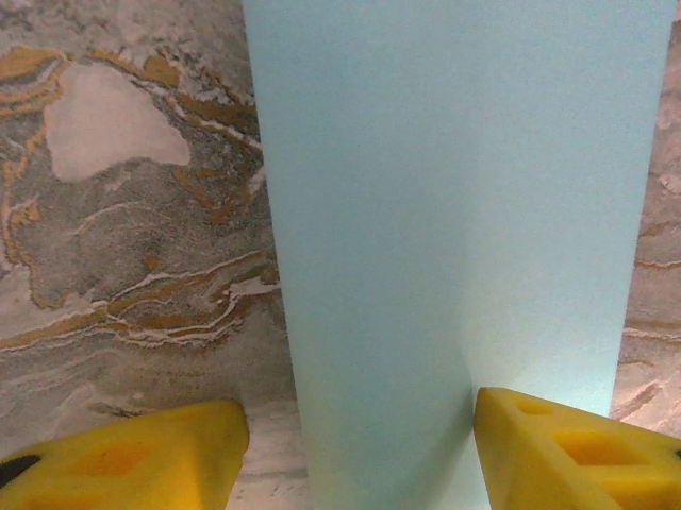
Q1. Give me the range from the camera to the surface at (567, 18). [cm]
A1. About 8.0 cm.

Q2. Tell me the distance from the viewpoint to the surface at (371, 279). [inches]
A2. About 3.3 in.

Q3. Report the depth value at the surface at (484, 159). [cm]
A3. About 8.4 cm.

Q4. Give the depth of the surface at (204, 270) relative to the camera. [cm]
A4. About 7.9 cm.

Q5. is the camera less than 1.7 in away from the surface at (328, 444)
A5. No.

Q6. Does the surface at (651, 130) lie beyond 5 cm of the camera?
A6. Yes.

